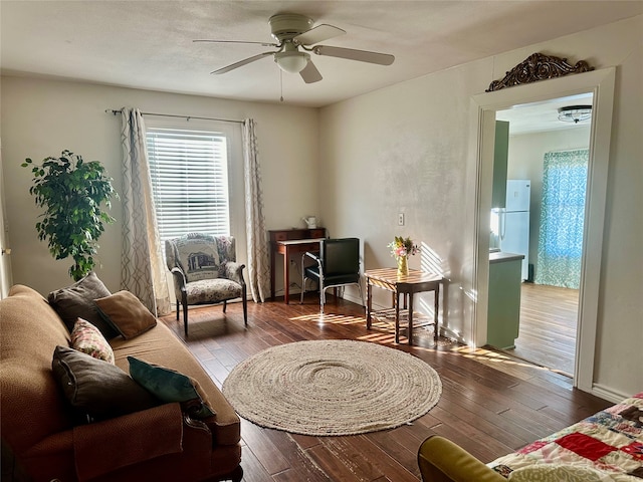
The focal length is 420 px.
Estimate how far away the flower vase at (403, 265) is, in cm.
421.9
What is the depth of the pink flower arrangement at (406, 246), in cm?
421.9
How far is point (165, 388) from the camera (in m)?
1.707
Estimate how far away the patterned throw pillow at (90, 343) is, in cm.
225.8
